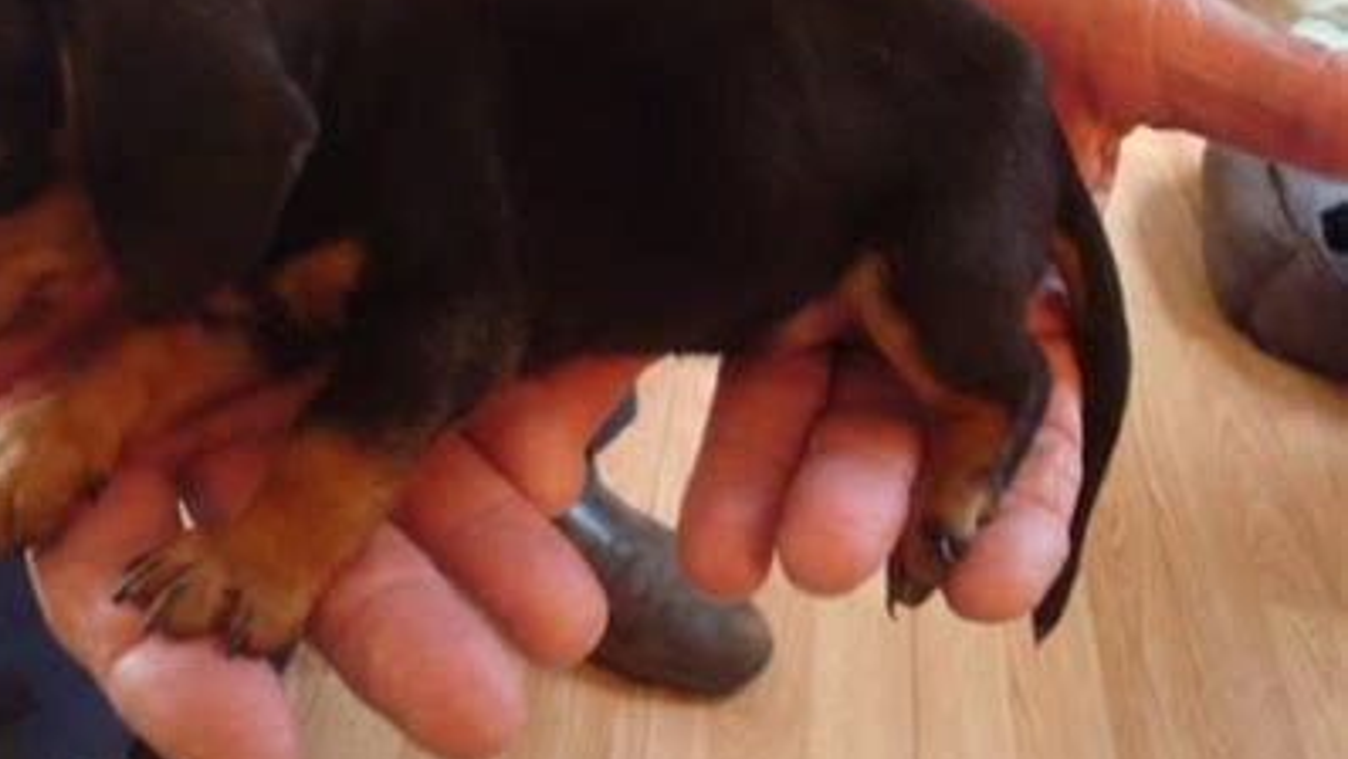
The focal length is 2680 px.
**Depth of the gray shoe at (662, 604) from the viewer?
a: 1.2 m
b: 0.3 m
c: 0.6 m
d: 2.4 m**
a

